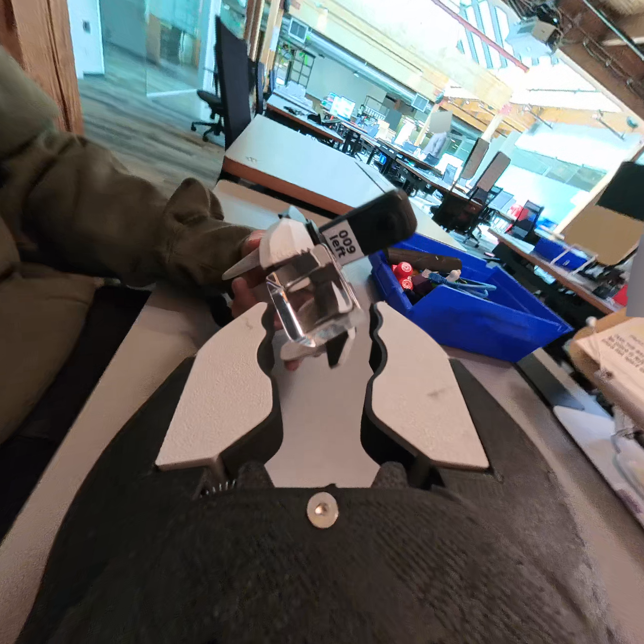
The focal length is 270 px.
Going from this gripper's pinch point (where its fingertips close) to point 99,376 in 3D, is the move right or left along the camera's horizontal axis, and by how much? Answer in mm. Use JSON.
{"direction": "left", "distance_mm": 183}

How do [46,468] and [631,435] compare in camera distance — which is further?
[631,435]

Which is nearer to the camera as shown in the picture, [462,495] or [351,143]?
[462,495]

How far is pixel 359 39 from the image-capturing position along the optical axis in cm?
471.6

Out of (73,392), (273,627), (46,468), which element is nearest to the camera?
(273,627)

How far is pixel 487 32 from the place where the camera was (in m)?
4.46

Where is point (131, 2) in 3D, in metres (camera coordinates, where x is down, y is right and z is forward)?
(-4.168, -2.481, 3.521)

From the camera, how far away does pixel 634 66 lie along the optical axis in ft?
13.69

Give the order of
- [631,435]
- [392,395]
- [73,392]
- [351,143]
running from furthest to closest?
[351,143], [631,435], [73,392], [392,395]

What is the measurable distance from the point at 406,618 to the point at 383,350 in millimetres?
67

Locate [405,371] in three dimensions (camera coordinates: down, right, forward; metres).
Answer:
(0.016, 0.027, 0.087)

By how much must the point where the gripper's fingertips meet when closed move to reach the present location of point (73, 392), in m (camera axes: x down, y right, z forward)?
(0.062, -0.191, 0.063)

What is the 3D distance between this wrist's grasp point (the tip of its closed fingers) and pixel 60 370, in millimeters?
221

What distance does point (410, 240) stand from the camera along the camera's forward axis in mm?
531

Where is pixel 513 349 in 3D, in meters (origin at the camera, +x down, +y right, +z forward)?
(0.047, 0.332, 0.469)

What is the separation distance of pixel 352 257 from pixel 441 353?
189 mm

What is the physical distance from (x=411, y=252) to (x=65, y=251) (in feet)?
1.60

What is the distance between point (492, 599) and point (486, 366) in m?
0.49

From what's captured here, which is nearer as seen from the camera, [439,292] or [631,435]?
[439,292]

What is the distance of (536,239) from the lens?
12.412 ft

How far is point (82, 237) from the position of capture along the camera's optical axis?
0.27 meters

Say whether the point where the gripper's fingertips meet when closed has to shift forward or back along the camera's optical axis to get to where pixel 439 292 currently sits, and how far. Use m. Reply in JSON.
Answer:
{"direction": "forward", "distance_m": 0.214}

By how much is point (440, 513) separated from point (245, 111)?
156.3 centimetres

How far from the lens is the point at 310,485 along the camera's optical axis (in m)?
0.21

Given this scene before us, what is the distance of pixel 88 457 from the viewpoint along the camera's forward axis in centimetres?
17.0

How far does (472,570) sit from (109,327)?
0.32 meters

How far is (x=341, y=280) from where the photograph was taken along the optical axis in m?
0.13
